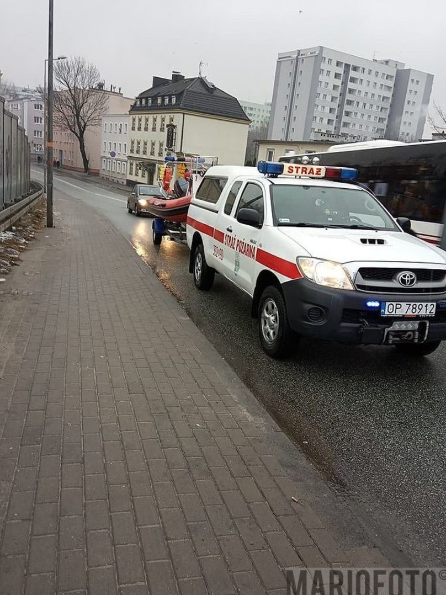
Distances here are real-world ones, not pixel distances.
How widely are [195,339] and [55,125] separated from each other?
7545cm

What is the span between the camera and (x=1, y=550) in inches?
92.4

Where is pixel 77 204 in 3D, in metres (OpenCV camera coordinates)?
(-8.34, -5.32, 26.72)

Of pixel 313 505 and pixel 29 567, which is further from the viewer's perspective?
pixel 313 505

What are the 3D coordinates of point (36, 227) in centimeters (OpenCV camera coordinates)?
(-590, -223, 1480)

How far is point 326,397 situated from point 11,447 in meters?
2.78

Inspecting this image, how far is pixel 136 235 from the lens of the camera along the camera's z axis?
16235 mm

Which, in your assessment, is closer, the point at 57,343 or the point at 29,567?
the point at 29,567

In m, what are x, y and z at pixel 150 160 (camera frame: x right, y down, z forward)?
(-8.32, -15.83, 53.99)

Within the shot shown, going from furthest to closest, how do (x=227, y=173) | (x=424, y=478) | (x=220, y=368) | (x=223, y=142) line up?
(x=223, y=142) → (x=227, y=173) → (x=220, y=368) → (x=424, y=478)

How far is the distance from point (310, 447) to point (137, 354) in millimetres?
2225

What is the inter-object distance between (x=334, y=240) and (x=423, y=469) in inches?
94.2

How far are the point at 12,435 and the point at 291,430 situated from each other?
213 cm

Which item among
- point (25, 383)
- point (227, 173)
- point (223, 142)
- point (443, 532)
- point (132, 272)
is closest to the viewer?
point (443, 532)

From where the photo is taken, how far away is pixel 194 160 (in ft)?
72.5

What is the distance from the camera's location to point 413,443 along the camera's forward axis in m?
3.80

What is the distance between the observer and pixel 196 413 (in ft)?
12.9

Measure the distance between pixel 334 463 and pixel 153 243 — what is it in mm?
11788

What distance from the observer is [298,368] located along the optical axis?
16.8ft

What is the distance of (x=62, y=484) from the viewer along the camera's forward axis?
2864 mm

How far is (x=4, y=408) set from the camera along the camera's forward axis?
3679 mm

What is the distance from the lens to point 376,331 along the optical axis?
4.50 metres

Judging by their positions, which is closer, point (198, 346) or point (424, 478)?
point (424, 478)
